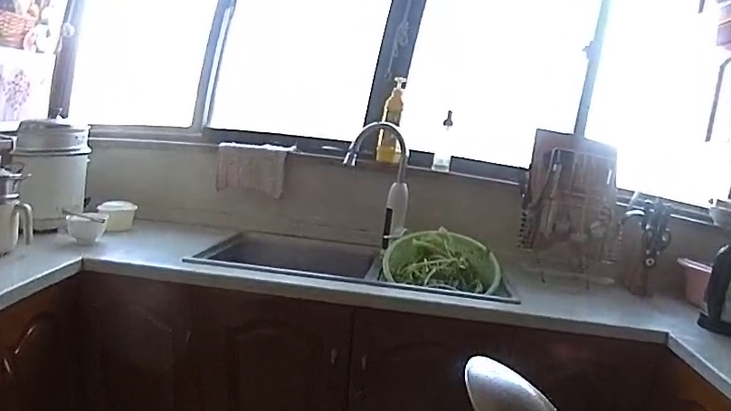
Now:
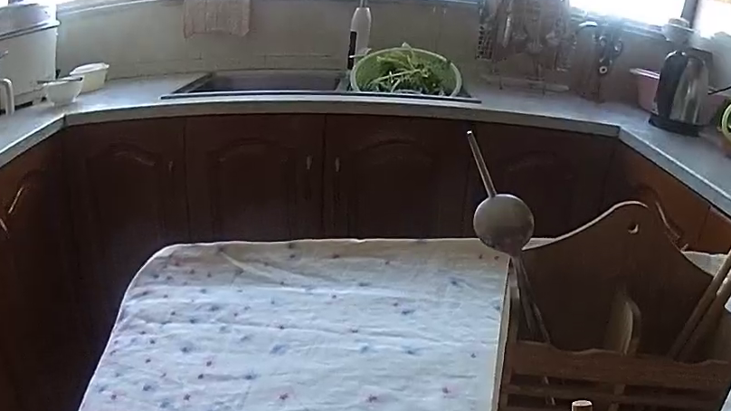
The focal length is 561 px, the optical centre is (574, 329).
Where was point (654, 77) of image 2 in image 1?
[704, 271]
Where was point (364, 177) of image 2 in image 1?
[392, 378]
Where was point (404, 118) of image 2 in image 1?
[437, 318]
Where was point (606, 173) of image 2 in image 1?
[652, 384]
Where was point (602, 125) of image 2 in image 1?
[649, 331]
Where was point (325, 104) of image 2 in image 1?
[354, 295]
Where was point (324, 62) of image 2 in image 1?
[358, 237]
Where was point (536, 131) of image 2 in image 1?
[579, 338]
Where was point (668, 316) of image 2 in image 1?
out of view
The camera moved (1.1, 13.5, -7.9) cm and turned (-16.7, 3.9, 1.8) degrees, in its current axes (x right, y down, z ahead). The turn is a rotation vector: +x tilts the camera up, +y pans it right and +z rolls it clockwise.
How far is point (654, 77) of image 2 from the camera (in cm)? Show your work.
Same point in image 1: (704, 271)
Lens distortion: too large to triangulate
Estimated depth ≈ 158.8 cm
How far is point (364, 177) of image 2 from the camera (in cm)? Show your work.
Same point in image 1: (392, 378)
Lens distortion: too large to triangulate
Estimated depth ≈ 121.8 cm
